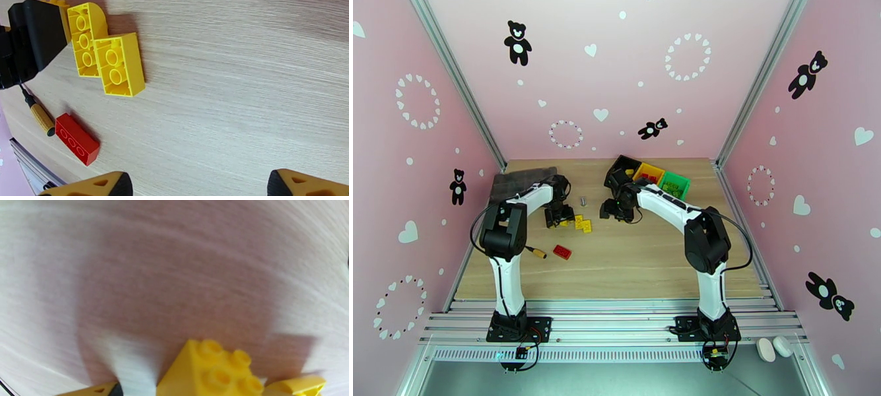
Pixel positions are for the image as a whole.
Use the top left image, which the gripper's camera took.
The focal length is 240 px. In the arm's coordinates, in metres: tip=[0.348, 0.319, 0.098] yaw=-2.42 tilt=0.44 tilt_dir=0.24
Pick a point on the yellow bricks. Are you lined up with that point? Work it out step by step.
Yellow bricks: at (112, 58)
Spot straight below the gripper: (246, 102)
Gap right in the picture ≈ -0.105 m
Gap up in the picture ≈ 0.028 m
Picture right, in the arm's axes = (cos(yaw), sin(yaw)) = (cos(-2.42), sin(-2.42)) = (-0.751, -0.661)
Picture up, in the arm's axes = (-sin(yaw), cos(yaw)) = (0.661, -0.751)
Move = gap right * picture right + gap up * picture up = -0.105 * (-0.751, -0.661) + 0.028 * (0.661, -0.751) = (0.097, 0.048) m
New position = tip + move = (0.348, 0.319) + (0.097, 0.048) = (0.445, 0.367) m
Length of the move = sqrt(0.097^2 + 0.048^2) = 0.108 m
Lined up (within 0.02 m)? 0.108 >= 0.02, so no
